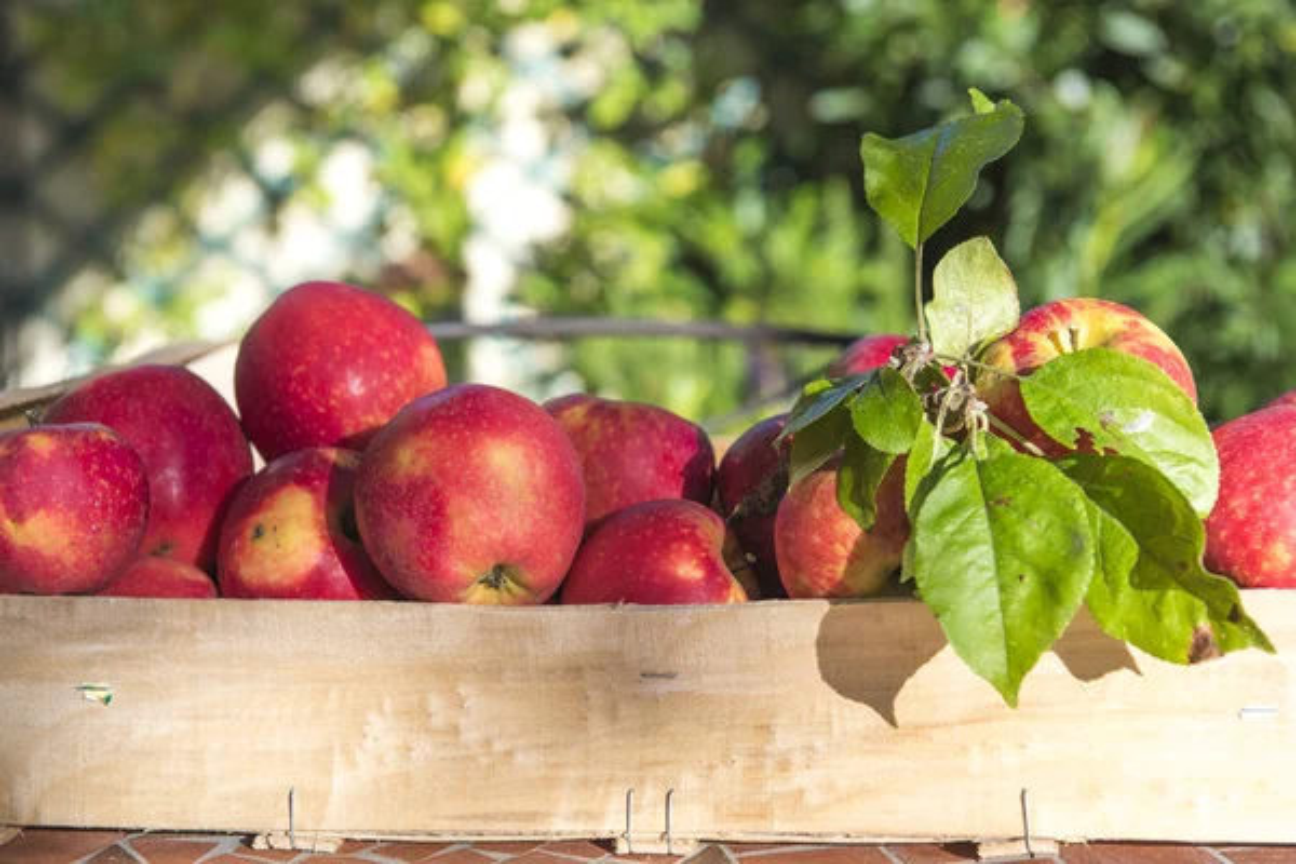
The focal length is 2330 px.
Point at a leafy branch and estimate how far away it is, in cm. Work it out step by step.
Pixel: (999, 471)
Edges: (865, 139), (1171, 662)
Size in pixels = √((1171 − 865)² + (662 − 139)²) = 606 px
Actual size ≈ 18.4 cm
Depth = focal length × actual size ÷ size in pixels = 2330 × 18.4 ÷ 606 = 70.7 cm
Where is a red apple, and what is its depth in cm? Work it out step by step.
Pixel: (471, 497)
Edges: (363, 459), (579, 538)
Size in pixels = √((579 − 363)² + (538 − 459)²) = 230 px
Actual size ≈ 8.1 cm
Depth = focal length × actual size ÷ size in pixels = 2330 × 8.1 ÷ 230 = 82.1 cm
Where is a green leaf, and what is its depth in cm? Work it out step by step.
Pixel: (1003, 560)
Edges: (999, 456), (1011, 705)
Size in pixels = √((1011 − 999)² + (705 − 456)²) = 249 px
Actual size ≈ 7.3 cm
Depth = focal length × actual size ÷ size in pixels = 2330 × 7.3 ÷ 249 = 68.3 cm
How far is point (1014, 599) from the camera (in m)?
0.681
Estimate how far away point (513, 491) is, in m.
0.817
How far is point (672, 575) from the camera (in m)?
0.815
